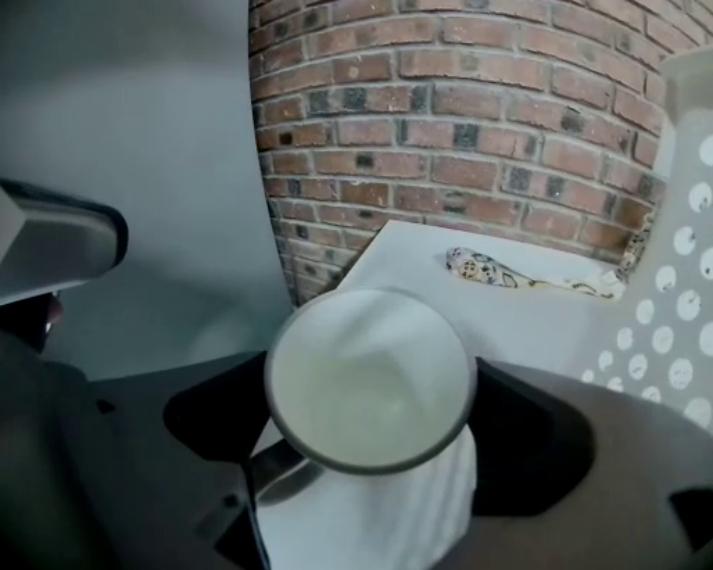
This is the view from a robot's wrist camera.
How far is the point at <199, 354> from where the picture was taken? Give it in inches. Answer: Around 14.0 inches
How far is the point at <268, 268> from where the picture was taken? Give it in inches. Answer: Around 19.6 inches
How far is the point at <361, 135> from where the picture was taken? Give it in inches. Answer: Around 12.8 inches
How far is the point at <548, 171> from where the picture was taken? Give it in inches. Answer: Around 9.1 inches
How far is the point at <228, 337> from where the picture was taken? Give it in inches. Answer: Around 16.6 inches
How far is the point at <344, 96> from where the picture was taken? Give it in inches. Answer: Around 11.4 inches
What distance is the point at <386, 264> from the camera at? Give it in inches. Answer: Around 11.3 inches
